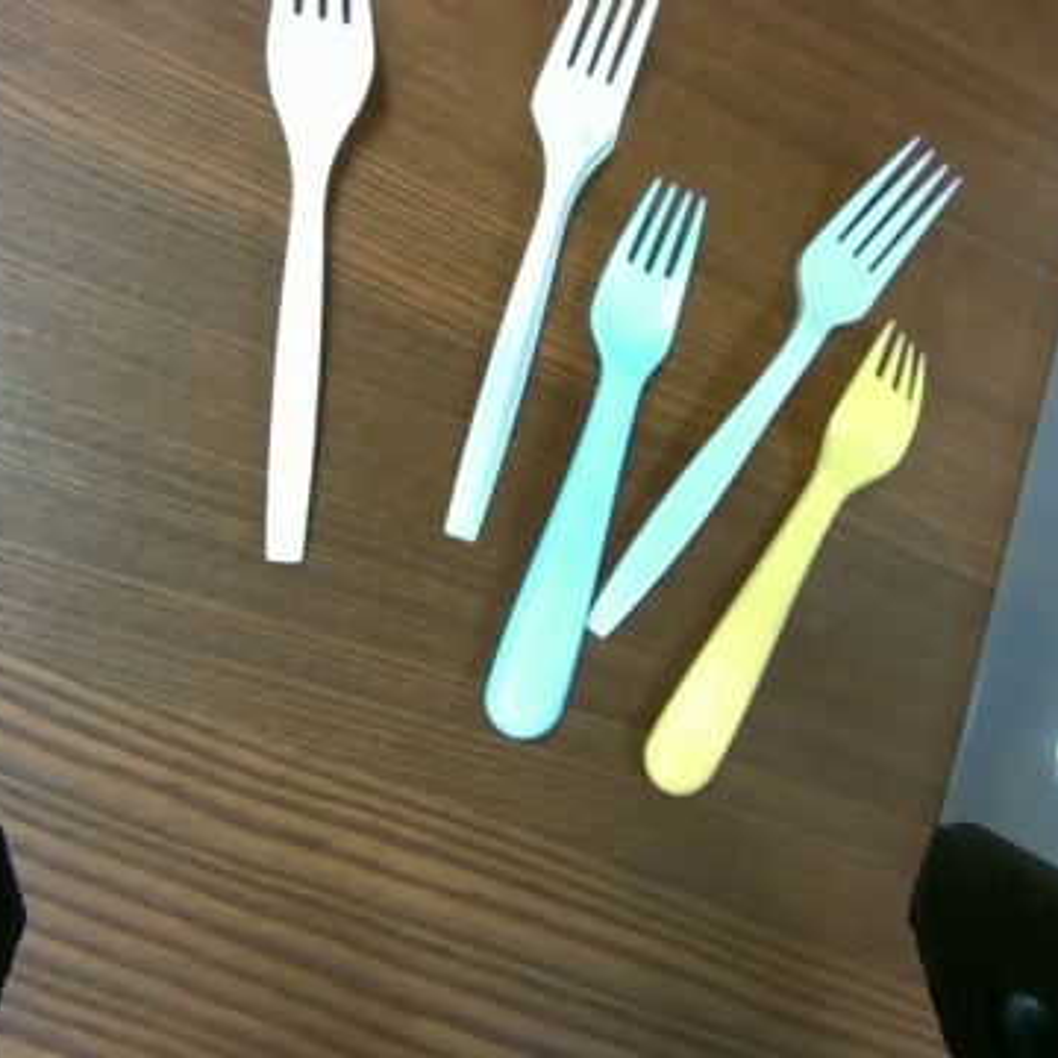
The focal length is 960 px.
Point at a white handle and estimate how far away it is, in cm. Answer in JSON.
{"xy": [301, 310], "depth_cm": 24.8}
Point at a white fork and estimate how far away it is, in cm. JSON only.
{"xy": [318, 54], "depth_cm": 24.6}
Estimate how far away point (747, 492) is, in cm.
28.4
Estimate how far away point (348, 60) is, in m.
0.247
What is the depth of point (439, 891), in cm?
25.2
